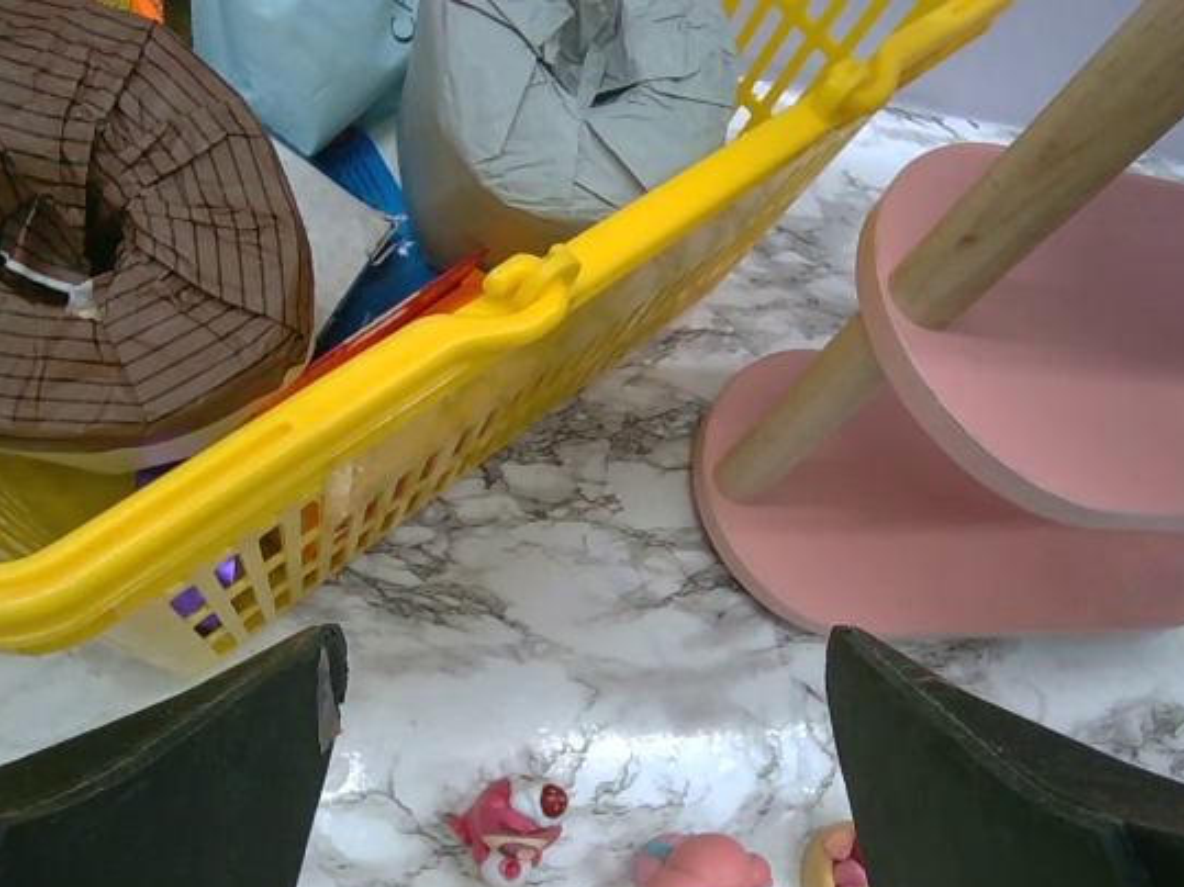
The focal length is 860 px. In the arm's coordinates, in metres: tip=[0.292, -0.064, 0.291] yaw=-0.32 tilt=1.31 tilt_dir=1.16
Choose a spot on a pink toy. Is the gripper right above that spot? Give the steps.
Pink toy: pixel (704, 879)
Spot straight below the gripper: (419, 818)
Offset right in the picture ~ 0.116 m
Offset up in the picture ~ -0.028 m
Picture right, in the arm's axes = (cos(yaw), sin(yaw)) = (cos(-0.32), sin(-0.32)) = (0.949, -0.315)
Picture up, in the arm's axes = (-sin(yaw), cos(yaw)) = (0.315, 0.949)
Move = offset right * picture right + offset up * picture up = 0.116 * (0.949, -0.315) + (-0.028) * (0.315, 0.949) = (0.101, -0.063) m
Goal = tip + move = (0.292, -0.064) + (0.101, -0.063) = (0.393, -0.127) m
Length of the move = sqrt(0.101**2 + (-0.063)**2) = 0.119 m
Lined up (within 0.02 m)? 0.119 >= 0.02, so no
